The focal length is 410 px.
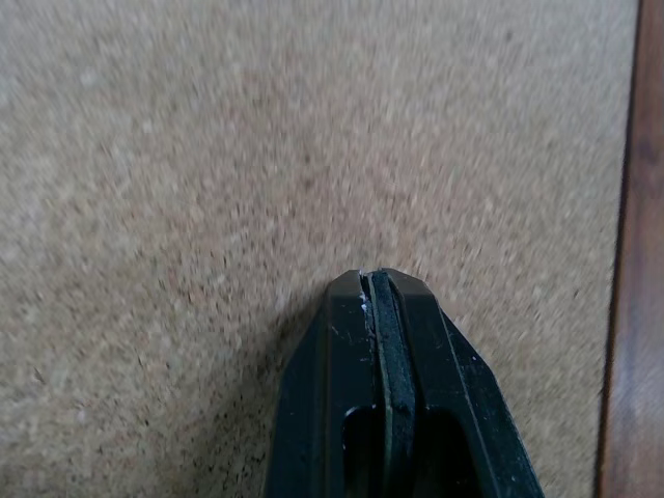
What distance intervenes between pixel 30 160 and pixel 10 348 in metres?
0.048

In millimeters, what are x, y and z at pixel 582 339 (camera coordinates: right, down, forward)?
(71, 25, 114)

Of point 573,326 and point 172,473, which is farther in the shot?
point 573,326

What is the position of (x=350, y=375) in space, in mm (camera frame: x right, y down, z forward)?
(3, 19, 62)

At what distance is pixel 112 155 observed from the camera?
10.9 cm

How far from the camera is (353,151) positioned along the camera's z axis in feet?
0.410

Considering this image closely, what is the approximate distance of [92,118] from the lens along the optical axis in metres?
0.112

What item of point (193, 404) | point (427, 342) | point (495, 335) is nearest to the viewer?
point (427, 342)

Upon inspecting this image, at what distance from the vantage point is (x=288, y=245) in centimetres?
10.8

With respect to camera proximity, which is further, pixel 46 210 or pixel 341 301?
pixel 46 210

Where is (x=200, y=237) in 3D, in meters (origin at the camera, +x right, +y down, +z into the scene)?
(-0.034, -0.004, 0.104)

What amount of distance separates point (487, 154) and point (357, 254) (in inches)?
2.39

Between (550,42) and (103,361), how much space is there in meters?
0.196

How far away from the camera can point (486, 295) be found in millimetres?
114

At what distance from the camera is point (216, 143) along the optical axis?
11.7cm

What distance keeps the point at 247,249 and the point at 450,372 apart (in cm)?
6.2

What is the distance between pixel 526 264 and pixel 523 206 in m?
0.020

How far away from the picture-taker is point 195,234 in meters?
0.104

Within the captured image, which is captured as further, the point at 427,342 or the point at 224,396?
the point at 224,396

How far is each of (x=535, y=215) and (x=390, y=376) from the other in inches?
3.59

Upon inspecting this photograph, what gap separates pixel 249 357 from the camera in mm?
95

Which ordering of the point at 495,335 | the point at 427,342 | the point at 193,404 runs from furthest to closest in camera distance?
the point at 495,335, the point at 193,404, the point at 427,342

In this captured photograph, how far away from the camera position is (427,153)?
0.428 ft
